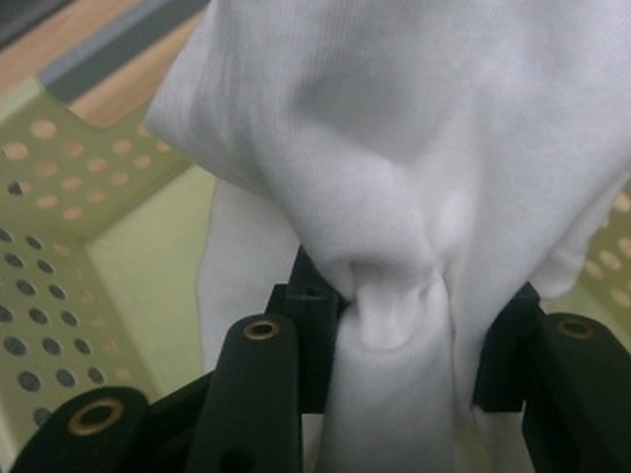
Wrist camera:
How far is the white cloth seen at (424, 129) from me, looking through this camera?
78 mm
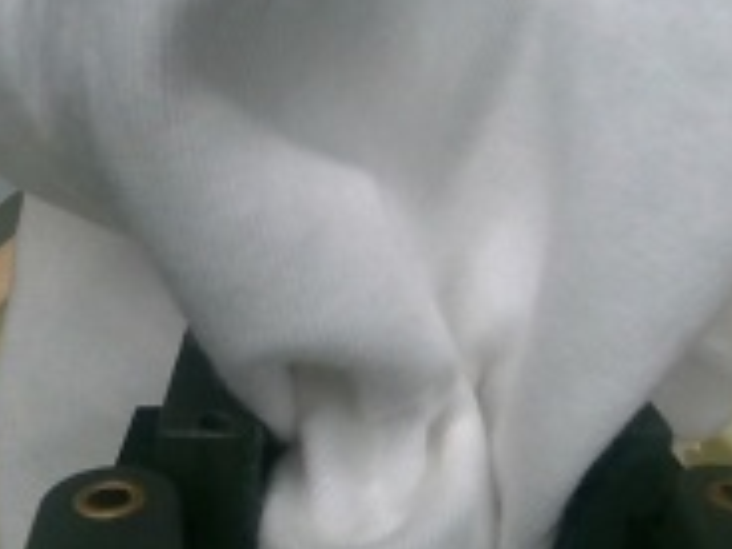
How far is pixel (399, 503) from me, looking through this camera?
78 mm
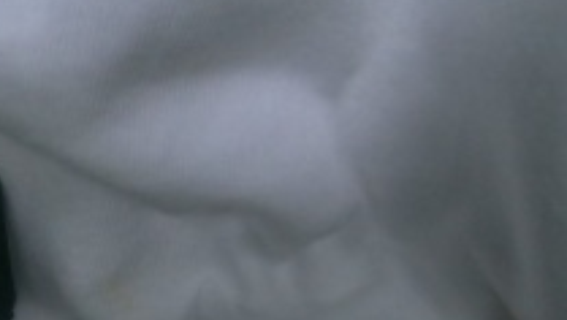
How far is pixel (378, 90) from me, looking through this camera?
87 mm
